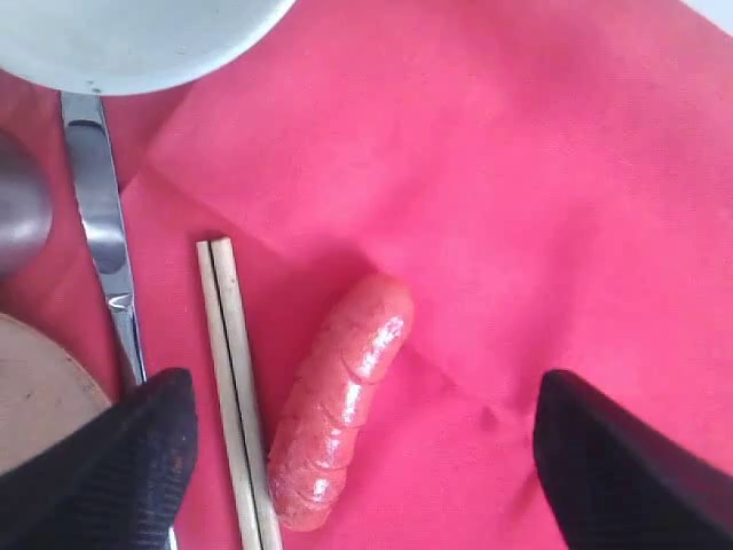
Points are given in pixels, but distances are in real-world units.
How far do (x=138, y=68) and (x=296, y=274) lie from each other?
85mm

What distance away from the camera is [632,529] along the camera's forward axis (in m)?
0.07

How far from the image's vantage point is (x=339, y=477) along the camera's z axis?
0.19m

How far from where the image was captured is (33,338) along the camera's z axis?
0.650ft

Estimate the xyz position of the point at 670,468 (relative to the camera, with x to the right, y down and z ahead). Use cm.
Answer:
(4.3, 3.0, 8.0)

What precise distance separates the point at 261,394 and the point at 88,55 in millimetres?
128

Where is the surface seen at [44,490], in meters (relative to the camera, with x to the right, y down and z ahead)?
(-0.040, 0.030, 0.072)

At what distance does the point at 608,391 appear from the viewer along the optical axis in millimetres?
201

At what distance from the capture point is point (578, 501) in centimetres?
9.1

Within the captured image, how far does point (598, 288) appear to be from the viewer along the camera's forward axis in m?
0.20

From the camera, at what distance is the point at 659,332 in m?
0.20

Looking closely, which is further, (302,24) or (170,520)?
(302,24)

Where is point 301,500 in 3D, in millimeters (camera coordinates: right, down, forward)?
(-21, 84, 193)

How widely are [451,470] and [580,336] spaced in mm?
67

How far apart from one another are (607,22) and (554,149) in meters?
0.04

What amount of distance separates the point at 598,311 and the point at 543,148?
0.06m

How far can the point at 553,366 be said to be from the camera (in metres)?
0.20

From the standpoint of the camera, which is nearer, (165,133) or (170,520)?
(170,520)

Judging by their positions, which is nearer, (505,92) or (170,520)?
(170,520)

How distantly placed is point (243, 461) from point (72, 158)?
0.420 feet

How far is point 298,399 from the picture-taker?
19.1 centimetres
